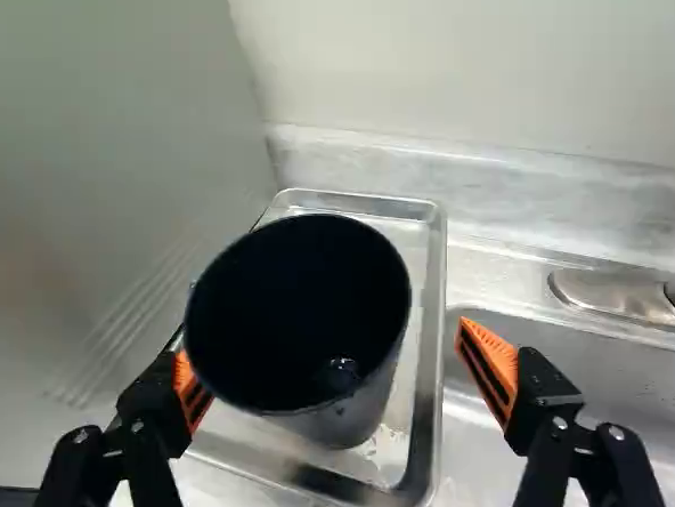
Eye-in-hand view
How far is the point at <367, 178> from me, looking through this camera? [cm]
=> 36.8 cm
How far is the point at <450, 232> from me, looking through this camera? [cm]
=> 36.2 cm
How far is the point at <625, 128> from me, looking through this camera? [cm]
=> 26.3 cm
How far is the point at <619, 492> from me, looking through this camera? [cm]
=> 7.5 cm
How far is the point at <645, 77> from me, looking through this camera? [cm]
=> 23.1 cm
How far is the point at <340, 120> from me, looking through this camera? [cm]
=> 35.6 cm
